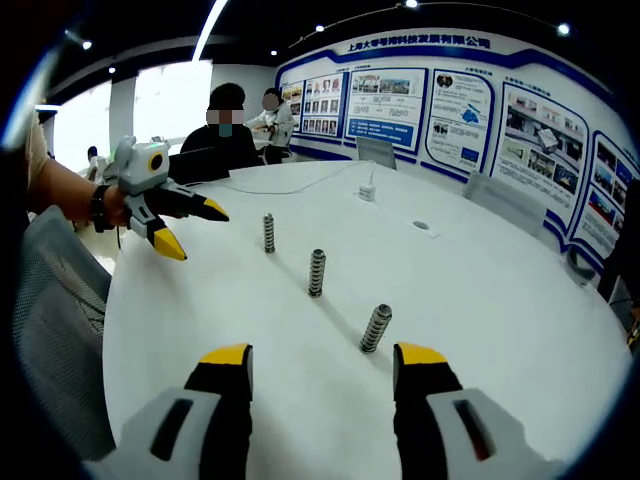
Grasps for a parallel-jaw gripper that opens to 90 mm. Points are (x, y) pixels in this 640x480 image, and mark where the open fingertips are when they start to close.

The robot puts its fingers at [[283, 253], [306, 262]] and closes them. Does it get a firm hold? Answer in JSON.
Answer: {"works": false, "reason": "misses"}

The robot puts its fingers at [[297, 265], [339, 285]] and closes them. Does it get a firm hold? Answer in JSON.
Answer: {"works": true}

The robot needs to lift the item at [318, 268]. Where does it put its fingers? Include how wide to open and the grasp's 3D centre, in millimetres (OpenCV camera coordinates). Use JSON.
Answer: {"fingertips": [[304, 285], [328, 267]], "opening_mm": 41, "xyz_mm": [-7, 30, 228]}

